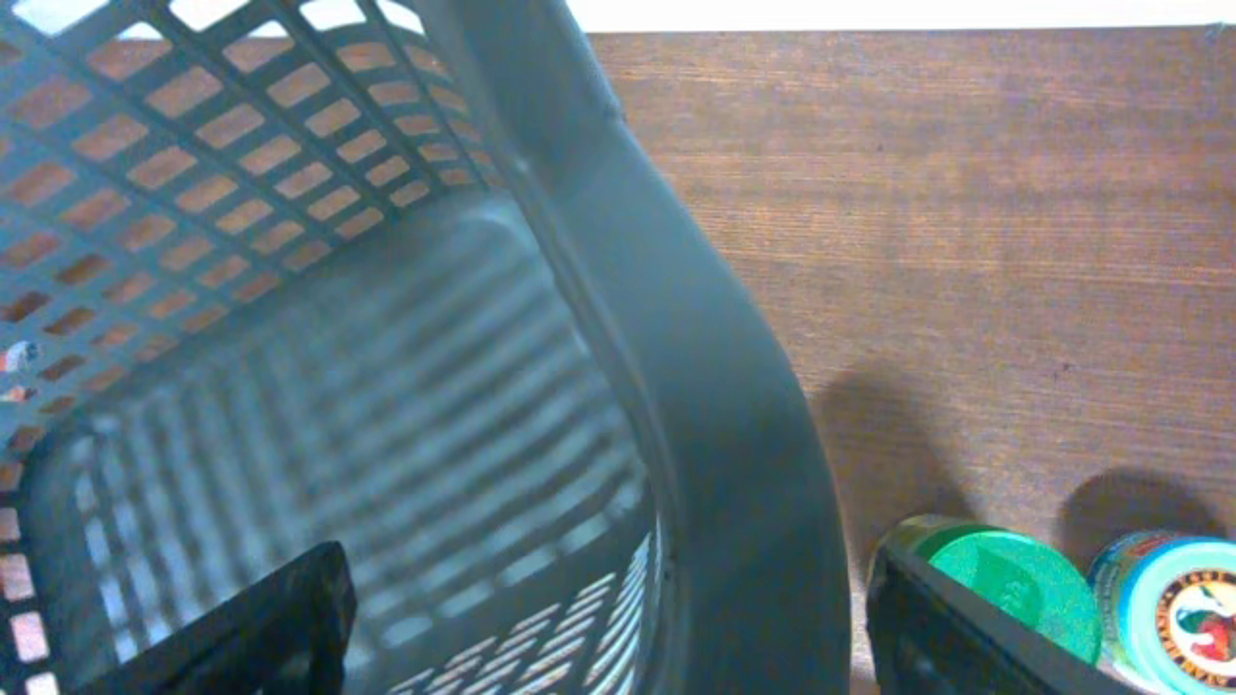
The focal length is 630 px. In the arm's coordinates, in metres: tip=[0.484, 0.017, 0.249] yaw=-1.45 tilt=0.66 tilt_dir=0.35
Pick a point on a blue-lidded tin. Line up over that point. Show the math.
Blue-lidded tin: pixel (1161, 572)
Where the gripper would land: (692, 506)
Offset right in the picture ≈ 0.203 m
Offset up in the picture ≈ -0.024 m
Picture right, in the arm's axes = (cos(yaw), sin(yaw)) = (cos(-1.45), sin(-1.45)) = (0.121, -0.993)
Picture up, in the arm's axes = (-sin(yaw), cos(yaw)) = (0.993, 0.121)
Move = offset right * picture right + offset up * picture up = 0.203 * (0.121, -0.993) + (-0.024) * (0.993, 0.121) = (0.001, -0.204) m
Goal = tip + move = (0.484, 0.017) + (0.001, -0.204) = (0.485, -0.187) m
Length of the move = sqrt(0.001^2 + (-0.204)^2) = 0.204 m
Lined up to begin with (within 0.02 m)? 0.204 >= 0.02, so no
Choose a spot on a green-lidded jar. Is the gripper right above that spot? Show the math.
Green-lidded jar: pixel (1011, 568)
Where the gripper would land: (692, 506)
Offset right in the picture ≈ 0.125 m
Offset up in the picture ≈ -0.018 m
Picture right, in the arm's axes = (cos(yaw), sin(yaw)) = (cos(-1.45), sin(-1.45)) = (0.121, -0.993)
Picture up, in the arm's axes = (-sin(yaw), cos(yaw)) = (0.993, 0.121)
Move = offset right * picture right + offset up * picture up = 0.125 * (0.121, -0.993) + (-0.018) * (0.993, 0.121) = (-0.003, -0.126) m
Goal = tip + move = (0.484, 0.017) + (-0.003, -0.126) = (0.481, -0.109) m
Length of the move = sqrt((-0.003)^2 + (-0.126)^2) = 0.126 m
Lined up (within 0.02 m)? 0.126 >= 0.02, so no
